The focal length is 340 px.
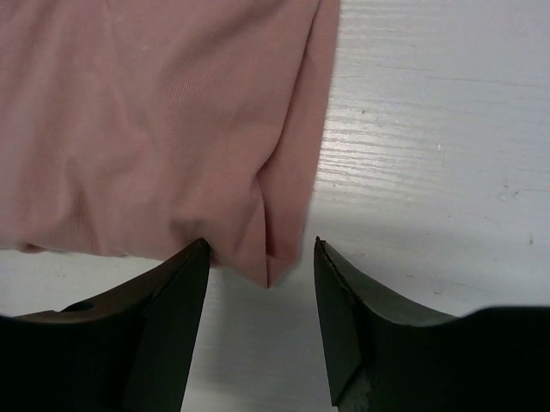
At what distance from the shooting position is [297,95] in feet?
0.516

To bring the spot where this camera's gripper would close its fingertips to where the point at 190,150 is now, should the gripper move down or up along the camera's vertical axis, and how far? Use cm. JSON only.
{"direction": "up", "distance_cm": 4.1}

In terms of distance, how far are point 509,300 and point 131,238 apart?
0.173 m

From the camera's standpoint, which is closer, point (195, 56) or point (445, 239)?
point (195, 56)

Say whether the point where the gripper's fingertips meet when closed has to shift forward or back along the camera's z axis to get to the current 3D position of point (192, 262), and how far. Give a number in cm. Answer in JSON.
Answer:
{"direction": "back", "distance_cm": 3.0}

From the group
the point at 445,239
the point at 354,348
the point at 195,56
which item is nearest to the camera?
the point at 354,348

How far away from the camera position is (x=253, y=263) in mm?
146

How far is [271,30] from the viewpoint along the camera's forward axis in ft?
0.471

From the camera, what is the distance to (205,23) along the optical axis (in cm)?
13.3

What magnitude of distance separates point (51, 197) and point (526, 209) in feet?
0.701

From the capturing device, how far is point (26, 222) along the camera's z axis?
145mm

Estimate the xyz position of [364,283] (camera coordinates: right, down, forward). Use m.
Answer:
(0.025, 0.021, 0.095)

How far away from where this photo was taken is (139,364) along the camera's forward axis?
0.073 meters

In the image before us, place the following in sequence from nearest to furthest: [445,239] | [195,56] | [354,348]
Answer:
[354,348] → [195,56] → [445,239]

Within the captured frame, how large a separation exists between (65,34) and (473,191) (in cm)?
20.5

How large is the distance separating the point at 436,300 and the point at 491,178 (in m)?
0.062

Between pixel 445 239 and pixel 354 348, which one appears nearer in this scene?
pixel 354 348

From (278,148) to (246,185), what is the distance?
1.12 inches

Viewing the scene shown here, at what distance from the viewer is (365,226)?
0.161 m

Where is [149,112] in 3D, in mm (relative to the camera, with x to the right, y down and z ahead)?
(-51, -39, 134)

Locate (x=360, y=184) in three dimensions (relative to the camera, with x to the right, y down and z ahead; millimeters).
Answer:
(41, -12, 160)

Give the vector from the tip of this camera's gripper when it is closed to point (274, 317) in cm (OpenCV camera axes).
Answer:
(0.6, 3.6, 1.7)

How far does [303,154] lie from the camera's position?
157mm

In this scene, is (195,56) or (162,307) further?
(195,56)

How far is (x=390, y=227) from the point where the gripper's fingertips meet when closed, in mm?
62

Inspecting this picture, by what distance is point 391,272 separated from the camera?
6.30 inches
